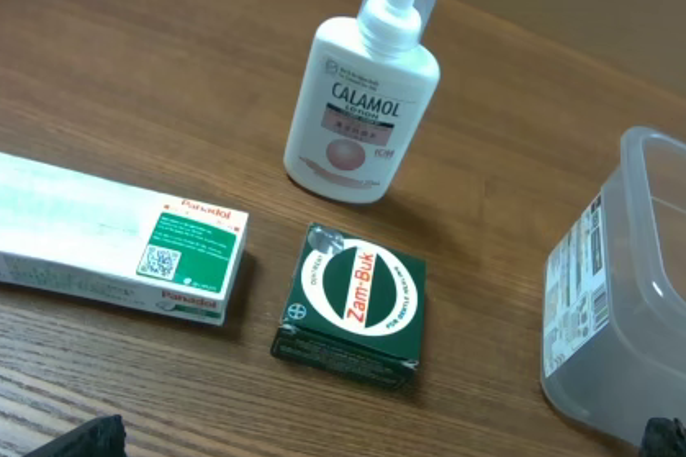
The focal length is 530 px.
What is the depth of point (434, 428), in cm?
24.0
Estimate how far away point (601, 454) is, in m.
0.261
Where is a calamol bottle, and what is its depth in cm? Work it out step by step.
Location: (372, 72)
Opposite edges: (307, 62), (431, 95)
Apparent size = √((431 - 307)² + (95 - 62)²) = 128 px
Actual size ≈ 6.1 cm
Depth = focal length · actual size / apparent size = 530 · 6.1 / 128 = 25.3 cm
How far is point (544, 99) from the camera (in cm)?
47.9
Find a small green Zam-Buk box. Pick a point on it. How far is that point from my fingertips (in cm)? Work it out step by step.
Where the fingertips would meet: at (380, 444), depth ≈ 9.5 cm
Small green Zam-Buk box: at (354, 313), depth ≈ 23.2 cm
Ahead = object depth - fingertip depth = 23.2 - 9.5 = 13.7 cm
Right of the fingertips ≈ -1.3 cm
Down from the fingertips ≈ -0.9 cm
Straight-line distance = √(ahead² + right² + down²) = √(13.7² + (-1.3)² + (-0.9)²) = 13.8 cm
